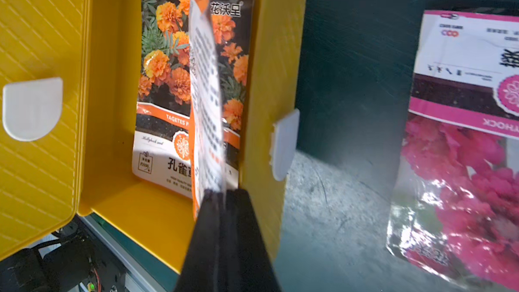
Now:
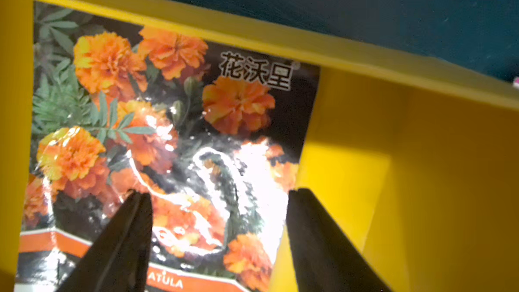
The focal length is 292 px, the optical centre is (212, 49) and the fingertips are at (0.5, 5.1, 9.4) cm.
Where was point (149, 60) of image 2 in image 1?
[183, 11]
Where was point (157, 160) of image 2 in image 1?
[189, 61]
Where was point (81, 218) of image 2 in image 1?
[161, 96]
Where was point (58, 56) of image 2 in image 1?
[150, 16]
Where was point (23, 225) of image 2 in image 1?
[138, 101]
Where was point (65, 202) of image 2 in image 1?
[154, 89]
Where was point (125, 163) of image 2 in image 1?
[177, 65]
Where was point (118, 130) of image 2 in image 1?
[173, 48]
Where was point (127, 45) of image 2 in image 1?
[174, 6]
